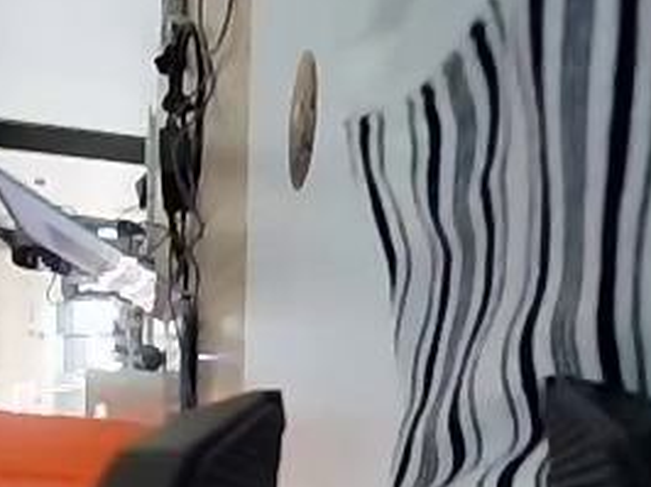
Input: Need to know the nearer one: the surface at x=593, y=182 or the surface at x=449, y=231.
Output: the surface at x=593, y=182
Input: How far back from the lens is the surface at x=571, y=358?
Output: 4.4 inches
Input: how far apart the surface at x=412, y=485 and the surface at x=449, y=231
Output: 2.3 inches
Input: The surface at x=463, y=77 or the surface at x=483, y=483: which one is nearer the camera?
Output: the surface at x=483, y=483
